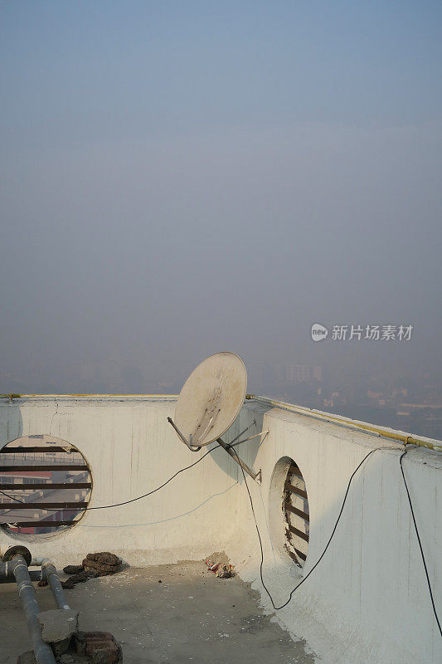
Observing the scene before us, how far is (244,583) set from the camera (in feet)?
24.4

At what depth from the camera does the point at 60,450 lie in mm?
8484

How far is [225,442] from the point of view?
27.2 feet

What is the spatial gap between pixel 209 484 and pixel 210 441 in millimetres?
2062

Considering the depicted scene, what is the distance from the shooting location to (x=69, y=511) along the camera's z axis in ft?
28.1

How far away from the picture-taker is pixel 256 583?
724 cm

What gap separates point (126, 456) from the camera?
8.60 meters

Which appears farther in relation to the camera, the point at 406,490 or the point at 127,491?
the point at 127,491

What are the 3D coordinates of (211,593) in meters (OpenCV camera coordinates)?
(-0.11, 3.02, 7.20)

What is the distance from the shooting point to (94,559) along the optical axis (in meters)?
7.99

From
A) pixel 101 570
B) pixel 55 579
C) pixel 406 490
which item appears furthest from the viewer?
pixel 101 570

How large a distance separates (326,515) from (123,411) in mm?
3737

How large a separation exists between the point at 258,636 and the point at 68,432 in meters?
3.82

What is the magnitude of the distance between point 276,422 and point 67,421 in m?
3.02

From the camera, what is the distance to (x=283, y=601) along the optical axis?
6430 millimetres

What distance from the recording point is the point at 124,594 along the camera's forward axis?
281 inches

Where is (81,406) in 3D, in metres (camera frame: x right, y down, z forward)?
(-1.90, 1.01, 8.49)

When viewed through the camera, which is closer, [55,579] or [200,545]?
[55,579]

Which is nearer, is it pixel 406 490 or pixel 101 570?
pixel 406 490

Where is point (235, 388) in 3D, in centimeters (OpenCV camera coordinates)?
(17, 64, 715)

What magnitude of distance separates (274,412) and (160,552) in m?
2.61

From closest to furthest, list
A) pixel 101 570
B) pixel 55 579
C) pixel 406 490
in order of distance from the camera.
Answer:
pixel 406 490, pixel 55 579, pixel 101 570

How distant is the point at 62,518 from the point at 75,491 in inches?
24.3
